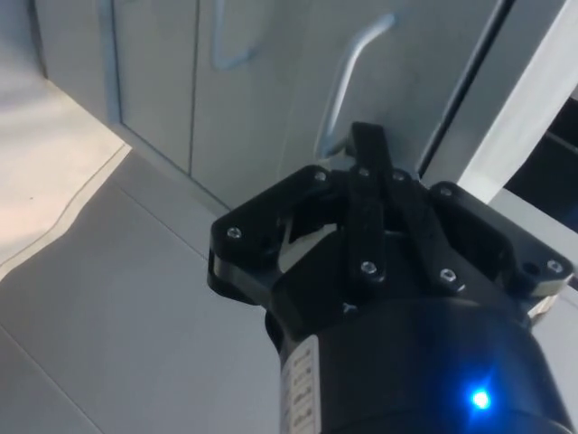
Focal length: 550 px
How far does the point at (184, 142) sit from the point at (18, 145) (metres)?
0.194 m

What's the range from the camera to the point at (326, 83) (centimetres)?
26.4 cm

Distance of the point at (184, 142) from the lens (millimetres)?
383 mm

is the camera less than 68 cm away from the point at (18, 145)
yes

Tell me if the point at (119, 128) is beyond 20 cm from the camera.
yes

